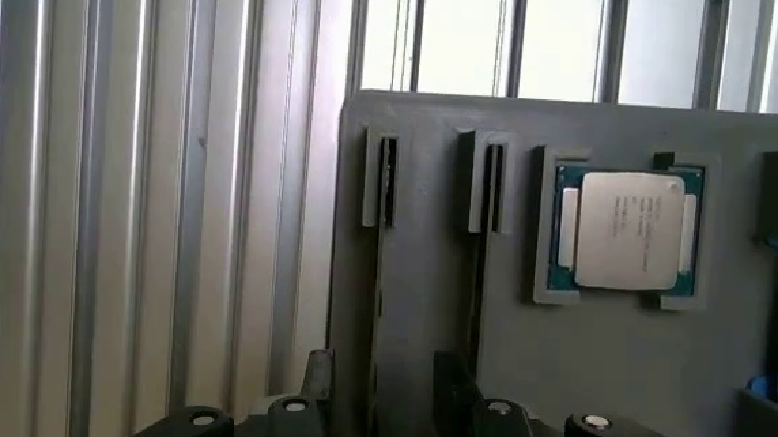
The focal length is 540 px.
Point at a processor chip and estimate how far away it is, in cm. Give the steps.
Location: (631, 213)
Opposite edges: (627, 289), (633, 173)
Size in pixels = √((633 − 627)² + (289 − 173)²) = 116 px
Physical size ≈ 4.2 cm
Depth = focal length × physical size / size in pixels = 540 × 4.2 / 116 = 19.6 cm
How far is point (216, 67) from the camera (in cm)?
20.9
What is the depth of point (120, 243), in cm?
21.3
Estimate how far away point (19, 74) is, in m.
0.209
